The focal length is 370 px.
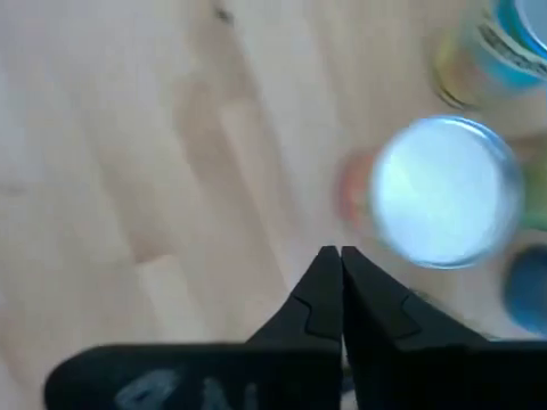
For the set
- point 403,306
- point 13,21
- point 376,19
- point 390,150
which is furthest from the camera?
point 13,21

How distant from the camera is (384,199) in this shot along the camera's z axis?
0.534 ft

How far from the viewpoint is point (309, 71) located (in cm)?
25.3

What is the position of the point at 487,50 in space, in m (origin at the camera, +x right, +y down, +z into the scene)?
(0.114, -0.082, 0.188)

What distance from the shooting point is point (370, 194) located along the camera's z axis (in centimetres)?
16.7

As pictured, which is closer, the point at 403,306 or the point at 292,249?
the point at 403,306

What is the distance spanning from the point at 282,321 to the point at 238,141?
13.75 inches

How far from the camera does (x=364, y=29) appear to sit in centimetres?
25.3

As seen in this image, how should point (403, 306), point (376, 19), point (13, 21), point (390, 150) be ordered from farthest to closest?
point (13, 21), point (376, 19), point (390, 150), point (403, 306)

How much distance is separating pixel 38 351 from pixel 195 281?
178mm

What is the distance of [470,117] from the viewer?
10.00 inches

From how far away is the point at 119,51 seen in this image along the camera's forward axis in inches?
15.60

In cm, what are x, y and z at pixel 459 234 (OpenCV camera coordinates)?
(8.5, 1.3, 16.3)

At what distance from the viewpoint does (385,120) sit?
25.4 cm

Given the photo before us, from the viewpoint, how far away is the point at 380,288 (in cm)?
7.6

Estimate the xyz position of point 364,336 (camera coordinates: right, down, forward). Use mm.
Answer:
(18, 26, 73)

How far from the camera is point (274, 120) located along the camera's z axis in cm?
25.4

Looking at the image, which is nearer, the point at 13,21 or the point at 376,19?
the point at 376,19

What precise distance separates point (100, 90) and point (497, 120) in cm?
37.4

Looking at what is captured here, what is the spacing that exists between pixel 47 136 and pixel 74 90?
0.181ft

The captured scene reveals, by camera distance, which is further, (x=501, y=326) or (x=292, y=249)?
(x=292, y=249)

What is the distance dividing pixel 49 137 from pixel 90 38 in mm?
112

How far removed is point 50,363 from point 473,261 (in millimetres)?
428
